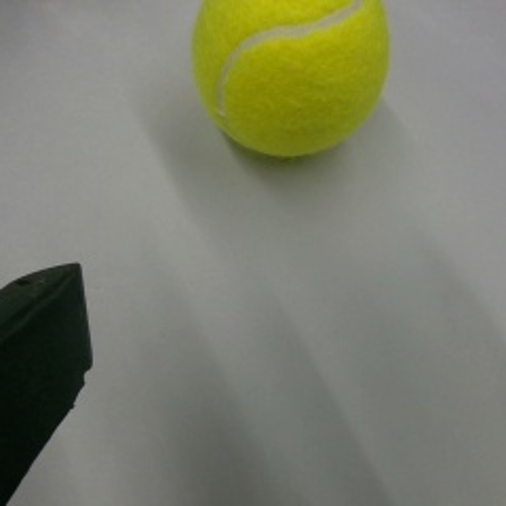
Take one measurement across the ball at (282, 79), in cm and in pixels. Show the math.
Actual size ≈ 5.9 cm
Edges: (195, 79), (384, 79)
Apparent size = 384 − 195 = 189 px
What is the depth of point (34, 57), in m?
0.186
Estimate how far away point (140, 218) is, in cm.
16.3
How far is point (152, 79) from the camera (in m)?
0.188
